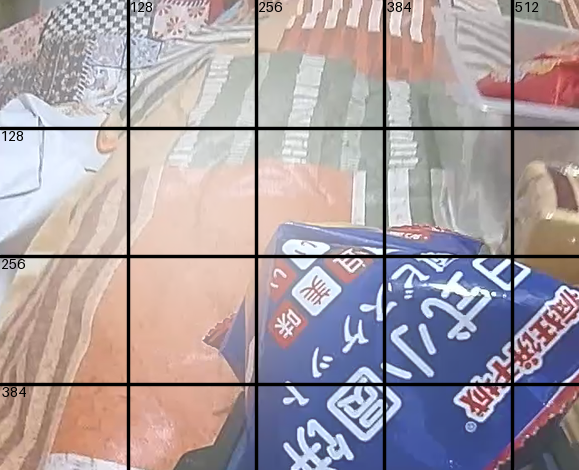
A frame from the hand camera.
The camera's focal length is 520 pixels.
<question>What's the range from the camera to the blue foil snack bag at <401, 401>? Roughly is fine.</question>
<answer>That's 3 inches.</answer>
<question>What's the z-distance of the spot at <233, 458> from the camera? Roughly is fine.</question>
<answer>It's about 4 inches away.</answer>
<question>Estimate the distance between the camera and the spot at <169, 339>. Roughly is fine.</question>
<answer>Roughly 8 inches.</answer>
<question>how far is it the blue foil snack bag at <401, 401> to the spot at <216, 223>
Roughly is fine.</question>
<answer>I'd say 8 inches.</answer>
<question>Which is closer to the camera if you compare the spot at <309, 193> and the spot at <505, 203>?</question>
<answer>The spot at <505, 203> is closest.</answer>
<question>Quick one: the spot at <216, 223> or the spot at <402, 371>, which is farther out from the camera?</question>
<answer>My answer is the spot at <216, 223>.</answer>
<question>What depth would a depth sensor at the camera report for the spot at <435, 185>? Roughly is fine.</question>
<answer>Close to 11 inches.</answer>
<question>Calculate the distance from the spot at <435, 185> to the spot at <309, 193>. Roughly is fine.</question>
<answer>roughly 3 inches</answer>
